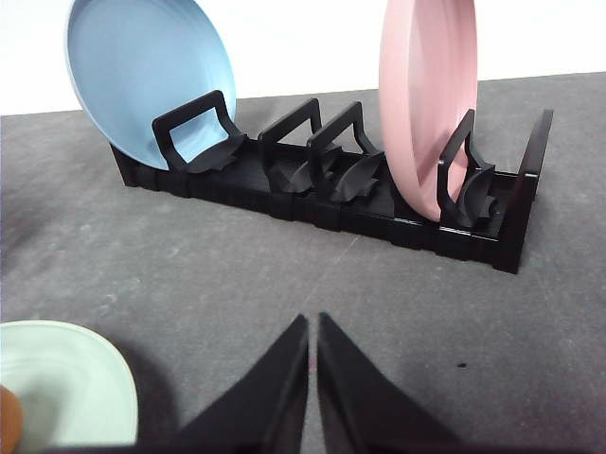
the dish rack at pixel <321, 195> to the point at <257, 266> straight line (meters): 0.083
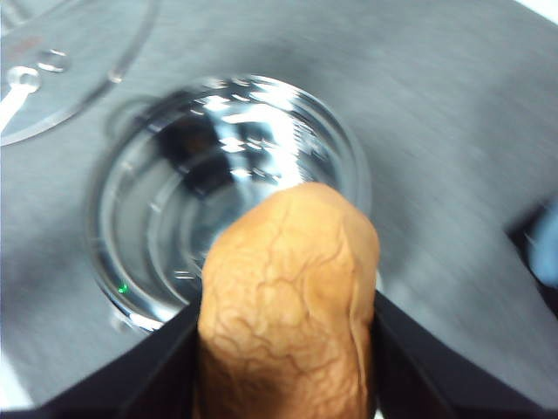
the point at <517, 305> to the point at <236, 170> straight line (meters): 0.324
